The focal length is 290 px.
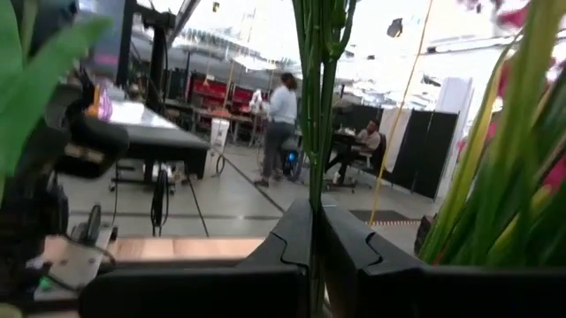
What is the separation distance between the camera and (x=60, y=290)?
325 mm

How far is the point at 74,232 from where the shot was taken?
439 mm

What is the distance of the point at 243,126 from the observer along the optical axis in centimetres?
535.1

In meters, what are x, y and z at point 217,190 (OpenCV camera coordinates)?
(-0.870, 0.363, 3.525)

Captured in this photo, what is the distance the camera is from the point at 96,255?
39.6 cm

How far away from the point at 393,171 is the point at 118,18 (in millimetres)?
5585

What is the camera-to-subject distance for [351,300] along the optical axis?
64mm

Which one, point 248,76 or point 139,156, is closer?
point 139,156

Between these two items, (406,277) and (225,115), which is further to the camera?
(225,115)

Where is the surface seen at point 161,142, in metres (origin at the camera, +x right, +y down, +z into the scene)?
(-0.310, -0.045, 0.699)

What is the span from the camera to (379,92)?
15.962 feet

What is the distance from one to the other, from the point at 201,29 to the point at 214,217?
11.578ft

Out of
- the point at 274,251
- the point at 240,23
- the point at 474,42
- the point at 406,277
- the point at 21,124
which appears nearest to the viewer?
the point at 406,277

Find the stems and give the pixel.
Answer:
[316, 105]

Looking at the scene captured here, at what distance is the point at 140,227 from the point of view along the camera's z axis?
90.72 inches

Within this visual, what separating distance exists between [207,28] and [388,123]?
3483 mm

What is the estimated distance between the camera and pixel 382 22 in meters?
4.567

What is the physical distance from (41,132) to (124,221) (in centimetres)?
252.4
